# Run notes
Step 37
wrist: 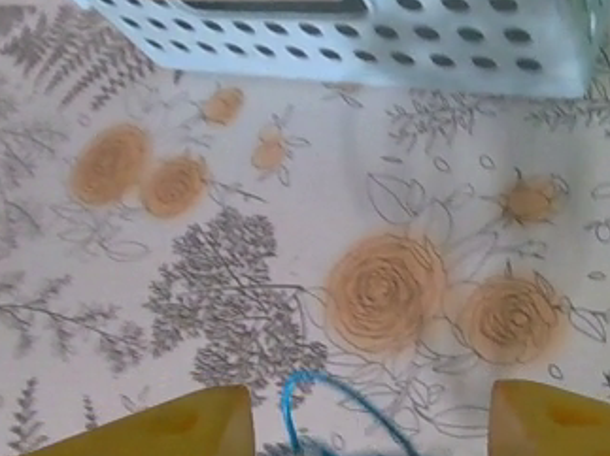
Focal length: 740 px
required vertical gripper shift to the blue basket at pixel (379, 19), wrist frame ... 8 millimeters up
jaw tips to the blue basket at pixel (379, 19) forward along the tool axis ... 157 millimeters
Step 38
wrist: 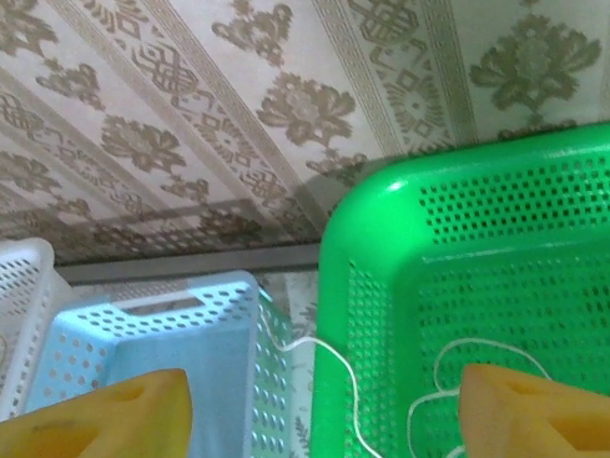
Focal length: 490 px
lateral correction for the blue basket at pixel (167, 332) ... 142 millimeters left
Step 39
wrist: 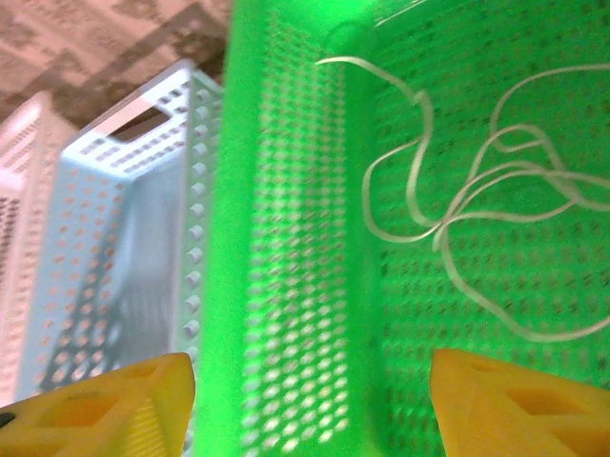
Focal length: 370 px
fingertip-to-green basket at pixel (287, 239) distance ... 113 millimeters
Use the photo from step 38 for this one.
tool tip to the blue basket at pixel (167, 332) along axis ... 297 millimeters
